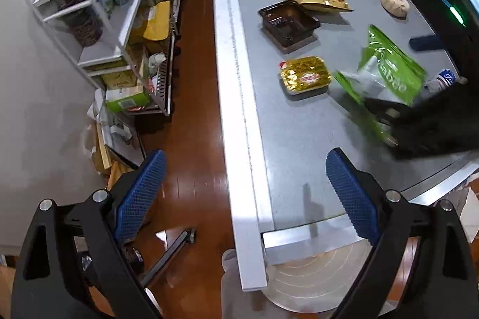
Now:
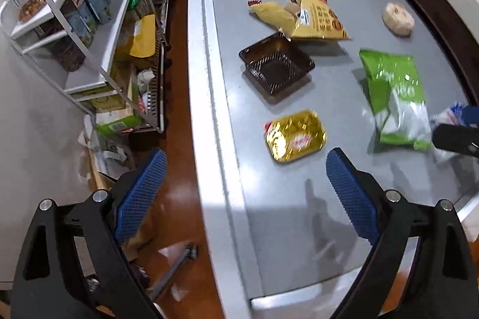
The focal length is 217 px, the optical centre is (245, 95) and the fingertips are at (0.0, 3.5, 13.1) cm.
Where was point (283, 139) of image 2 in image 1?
[295, 75]
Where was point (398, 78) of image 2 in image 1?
[392, 53]
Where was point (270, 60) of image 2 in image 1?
[283, 20]
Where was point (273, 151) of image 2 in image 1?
[286, 83]
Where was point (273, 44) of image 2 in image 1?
[285, 10]
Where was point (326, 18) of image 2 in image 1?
out of view
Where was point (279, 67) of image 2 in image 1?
[291, 25]
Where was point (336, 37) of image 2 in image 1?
[338, 7]
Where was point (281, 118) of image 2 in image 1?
[293, 60]
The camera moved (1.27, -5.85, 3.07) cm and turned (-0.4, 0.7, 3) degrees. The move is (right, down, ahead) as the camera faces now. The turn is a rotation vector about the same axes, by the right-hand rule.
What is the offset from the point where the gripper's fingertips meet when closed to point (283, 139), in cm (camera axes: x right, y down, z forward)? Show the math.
In image 1: (295, 75)
Lens distortion: small
Without the rotation = (295, 75) rotated by (0.4, -0.7, -3) degrees = (291, 71)
Shift in y = 71 − 139 = -68 px
Pixels from centre = 71 − 95 = -24 px
Depth = (focal length × move down − pixels from centre × move ahead) / shift = (217 × (-5.85) − (-24) × 3.07) / (-68) = (-1269.45 − (-73.68)) / (-68) = -1195.77 / (-68) = 17.6 cm
Right of the camera ≈ 3.2 cm
Down from the camera ≈ 3.7 cm
Offset = (right, down, depth) − fingertips = (3.2, 3.7, 17.6) − (0.0, 3.5, 13.1) = (3.2, 0.2, 4.5) cm
Between the fingers? no
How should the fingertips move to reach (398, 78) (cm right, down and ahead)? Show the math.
In image 1: (392, 53)
Lens distortion: too large to triangulate
Estimated depth ≈ 18.0 cm
Right of the camera ≈ 15.6 cm
Down from the camera ≈ -1.7 cm
Offset = (right, down, depth) − fingertips = (15.6, -1.7, 18.0) − (0.0, 3.5, 13.1) = (15.6, -5.2, 4.9) cm
Between the fingers? no
